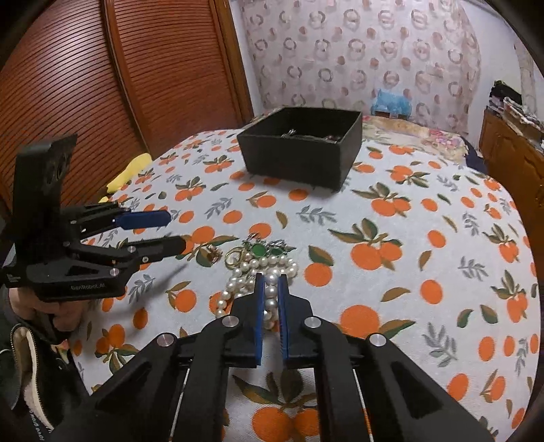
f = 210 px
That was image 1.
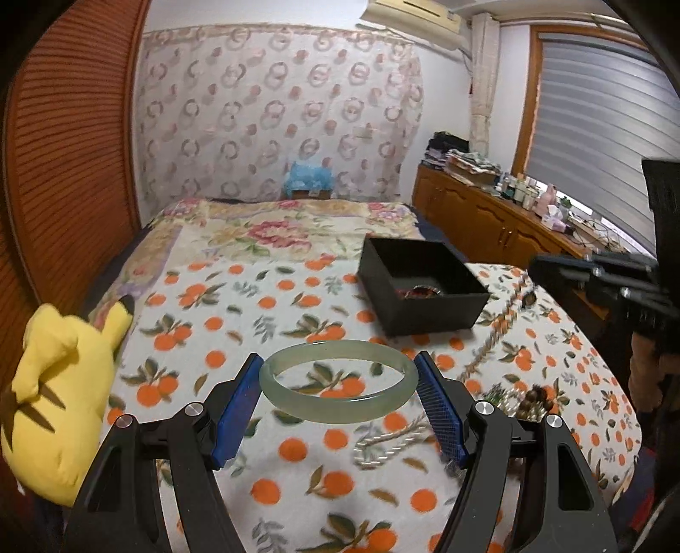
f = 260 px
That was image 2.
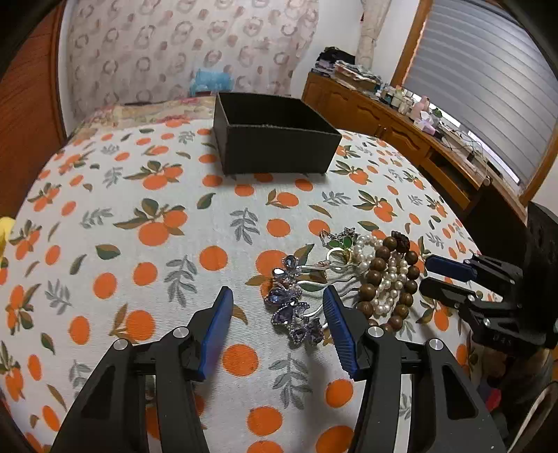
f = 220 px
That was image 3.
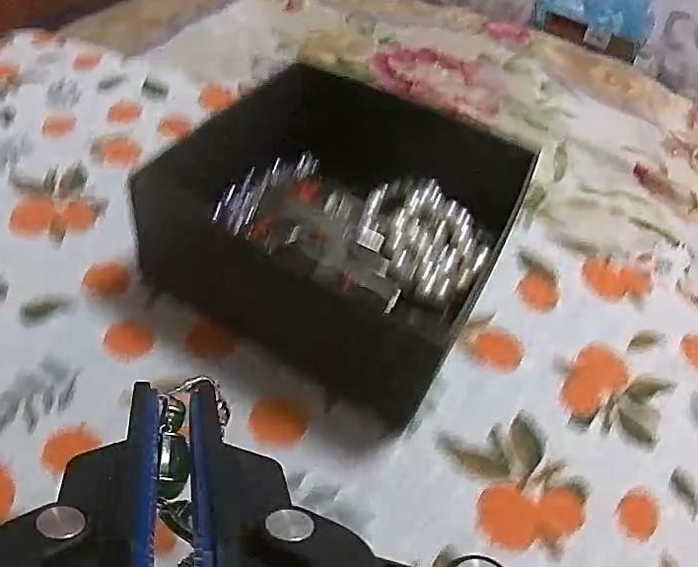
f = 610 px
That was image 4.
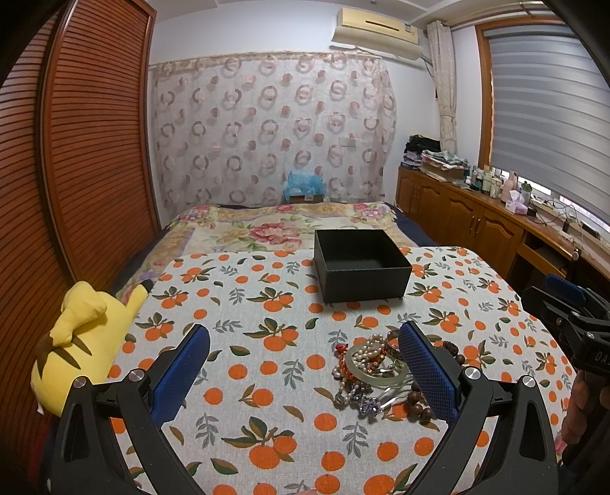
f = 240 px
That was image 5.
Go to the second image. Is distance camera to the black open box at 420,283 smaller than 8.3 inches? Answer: no
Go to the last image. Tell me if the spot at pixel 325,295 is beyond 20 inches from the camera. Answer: no
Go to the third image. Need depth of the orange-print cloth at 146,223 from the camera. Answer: About 6 inches.
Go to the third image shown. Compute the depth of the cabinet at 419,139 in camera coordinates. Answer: I'd estimate 41 inches.
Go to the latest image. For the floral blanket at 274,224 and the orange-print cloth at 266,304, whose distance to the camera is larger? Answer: The floral blanket is more distant.
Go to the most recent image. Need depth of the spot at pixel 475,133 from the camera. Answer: Depth: 57 inches.
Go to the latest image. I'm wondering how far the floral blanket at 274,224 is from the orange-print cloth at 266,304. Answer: roughly 41 inches
